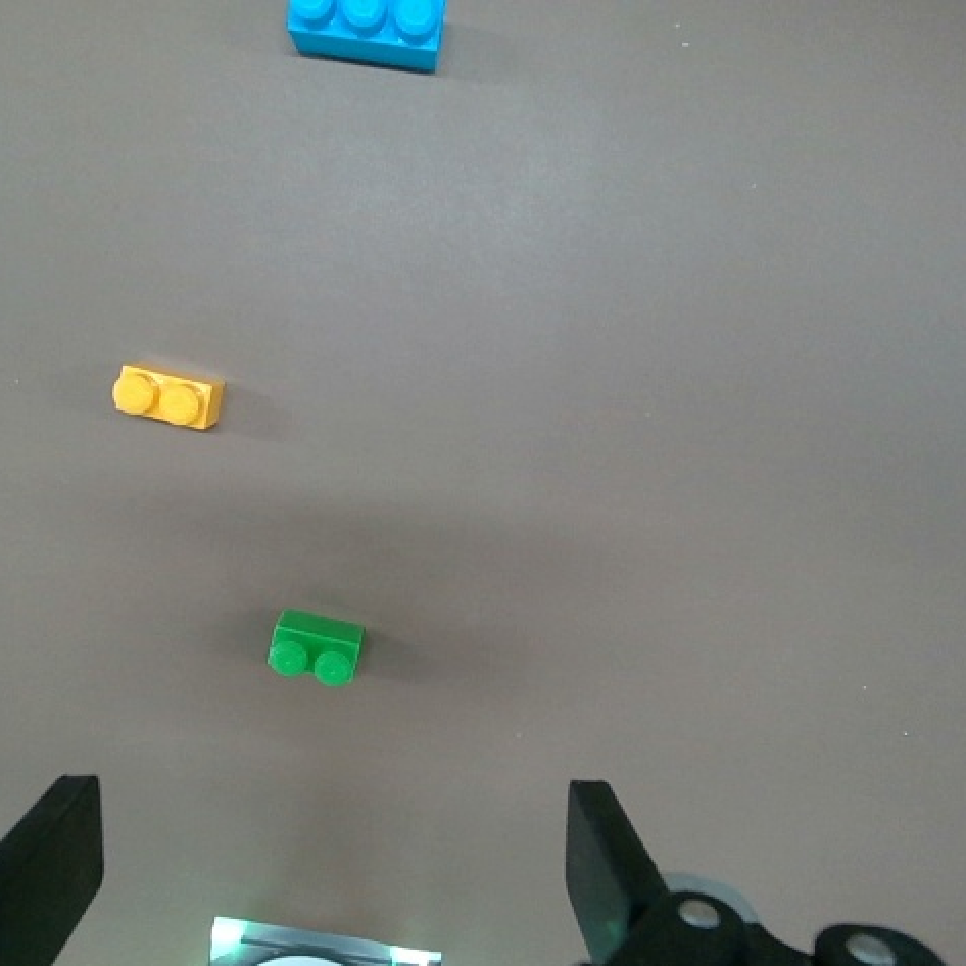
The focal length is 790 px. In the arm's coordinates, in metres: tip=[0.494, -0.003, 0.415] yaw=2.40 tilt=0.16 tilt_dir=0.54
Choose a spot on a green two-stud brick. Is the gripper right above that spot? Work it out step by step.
Green two-stud brick: pixel (311, 644)
Where the gripper would land: (399, 446)
Gap right in the picture ≈ -0.063 m
Gap up in the picture ≈ -0.134 m
Picture right, in the arm's axes = (cos(yaw), sin(yaw)) = (cos(2.40), sin(2.40)) = (-0.737, 0.675)
Picture up, in the arm's axes = (-sin(yaw), cos(yaw)) = (-0.675, -0.737)
Move = gap right × picture right + gap up × picture up = -0.063 × (-0.737, 0.675) + (-0.134) × (-0.675, -0.737) = (0.137, 0.056) m
Target = tip + move = (0.494, -0.003) + (0.137, 0.056) = (0.631, 0.053) m
Distance to move = √(0.137² + 0.056²) = 0.148 m
Lined up (within 0.02 m)? 0.148 ≥ 0.02, so no
